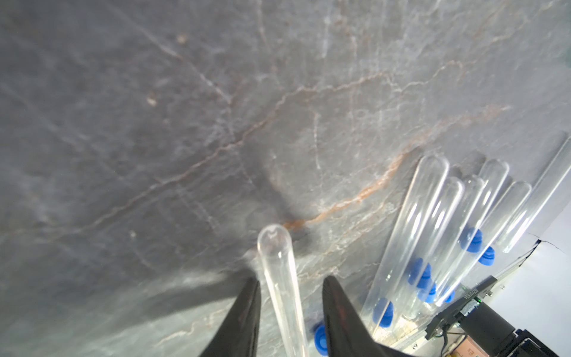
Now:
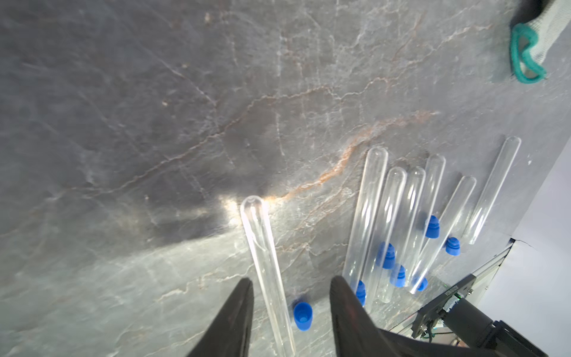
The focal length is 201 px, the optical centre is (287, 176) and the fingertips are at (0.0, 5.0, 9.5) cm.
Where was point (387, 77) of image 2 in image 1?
[463, 60]
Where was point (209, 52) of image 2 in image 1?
[222, 16]
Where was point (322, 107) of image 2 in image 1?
[376, 103]
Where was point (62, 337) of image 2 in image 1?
out of view
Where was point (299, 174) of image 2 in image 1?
[336, 191]
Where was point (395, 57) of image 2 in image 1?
[479, 30]
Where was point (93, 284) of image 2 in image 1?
[69, 340]
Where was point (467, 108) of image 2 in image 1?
[541, 101]
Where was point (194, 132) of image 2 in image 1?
[198, 143]
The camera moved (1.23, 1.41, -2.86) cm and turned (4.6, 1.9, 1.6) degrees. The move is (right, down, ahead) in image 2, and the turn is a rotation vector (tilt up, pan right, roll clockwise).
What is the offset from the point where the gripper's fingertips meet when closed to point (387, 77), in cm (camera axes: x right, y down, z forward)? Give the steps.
Same point in image 1: (463, 60)
Lens distortion: small
With the camera's turn undone = (463, 60) rotated by (-4.6, -1.9, -1.6) degrees = (442, 79)
Shift in x = 442 - 387 = 55 px
Pixels from centre = 442 - 287 = 155 px
Depth = (focal length * move right - pixels from centre * move ahead) / shift = (201 * 1.23 - 155 * (-2.86)) / 55 = (247.23 - (-443.3)) / 55 = 690.53 / 55 = 12.6 cm
Right of the camera ≈ 6.2 cm
Down from the camera ≈ -5.8 cm
From the fingertips = (right, down, depth) - fingertips = (6.2, -5.8, 12.6) - (0.0, 5.0, 9.5) = (6.2, -10.8, 3.1) cm
If I closed now, would that point be between the fingertips? no
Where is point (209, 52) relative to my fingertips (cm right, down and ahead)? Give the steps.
Same point in image 1: (222, 16)
Lens distortion: small, but non-square pixels can throw off triangulation
Depth ≈ 7.8 cm
Right of the camera ≈ -3.1 cm
Down from the camera ≈ -4.5 cm
From the fingertips = (right, down, depth) - fingertips = (-3.1, -4.5, 7.8) - (0.0, 5.0, 9.5) = (-3.1, -9.5, -1.7) cm
If I closed now, would that point be between the fingertips? no
